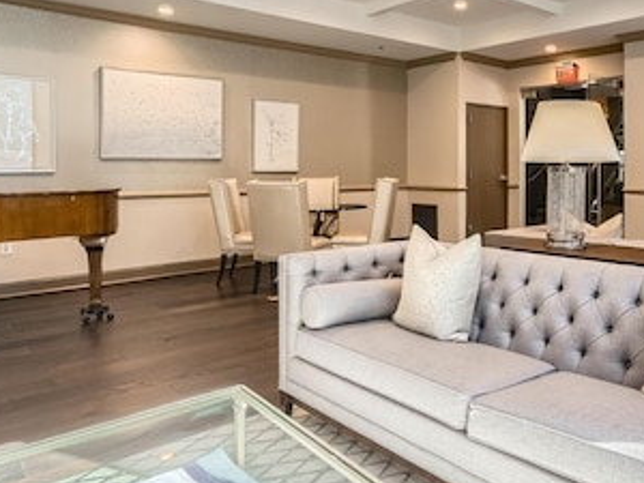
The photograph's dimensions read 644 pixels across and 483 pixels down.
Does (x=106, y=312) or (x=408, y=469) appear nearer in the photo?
(x=408, y=469)

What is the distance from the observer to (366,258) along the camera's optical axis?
2.91 meters

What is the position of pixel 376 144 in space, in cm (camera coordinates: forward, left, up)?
(784, -77, 132)

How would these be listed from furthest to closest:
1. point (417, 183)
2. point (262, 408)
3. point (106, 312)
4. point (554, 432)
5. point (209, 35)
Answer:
point (417, 183)
point (209, 35)
point (106, 312)
point (262, 408)
point (554, 432)

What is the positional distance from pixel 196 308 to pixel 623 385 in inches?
148

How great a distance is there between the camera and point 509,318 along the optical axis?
2361mm

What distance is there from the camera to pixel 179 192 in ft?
21.1

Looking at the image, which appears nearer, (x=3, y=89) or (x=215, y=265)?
(x=3, y=89)

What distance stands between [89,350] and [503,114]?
229 inches

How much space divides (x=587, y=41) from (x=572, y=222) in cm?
465

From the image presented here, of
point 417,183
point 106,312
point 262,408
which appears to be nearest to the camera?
point 262,408

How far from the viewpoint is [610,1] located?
5.20m

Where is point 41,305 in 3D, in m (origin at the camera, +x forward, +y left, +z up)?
(5.42, 2.17, -0.47)

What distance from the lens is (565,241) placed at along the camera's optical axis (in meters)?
2.50

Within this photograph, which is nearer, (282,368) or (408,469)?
(408,469)

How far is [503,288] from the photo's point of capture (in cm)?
243

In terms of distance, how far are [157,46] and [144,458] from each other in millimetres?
5108

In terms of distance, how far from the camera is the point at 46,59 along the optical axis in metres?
5.72

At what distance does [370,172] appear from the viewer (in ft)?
25.6

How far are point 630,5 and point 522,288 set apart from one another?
4.27 meters

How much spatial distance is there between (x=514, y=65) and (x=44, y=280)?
5.91m

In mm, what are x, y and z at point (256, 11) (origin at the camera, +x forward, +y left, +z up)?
(5615, 595, 2209)

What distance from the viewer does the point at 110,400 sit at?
3215 millimetres
